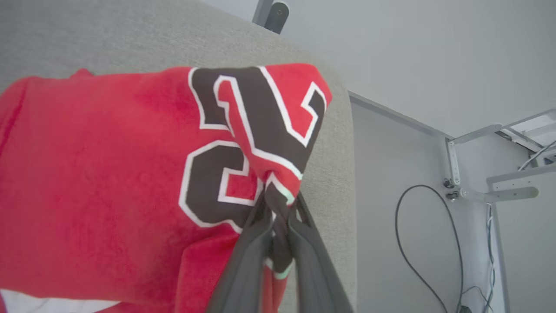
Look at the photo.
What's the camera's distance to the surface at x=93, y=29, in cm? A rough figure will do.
about 20cm

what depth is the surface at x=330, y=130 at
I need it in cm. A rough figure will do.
about 29cm

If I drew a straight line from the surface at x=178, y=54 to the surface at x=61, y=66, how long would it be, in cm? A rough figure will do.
about 10cm

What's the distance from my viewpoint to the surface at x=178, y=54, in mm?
about 229mm

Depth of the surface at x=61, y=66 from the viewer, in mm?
about 176mm

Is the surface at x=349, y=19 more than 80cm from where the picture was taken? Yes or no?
no

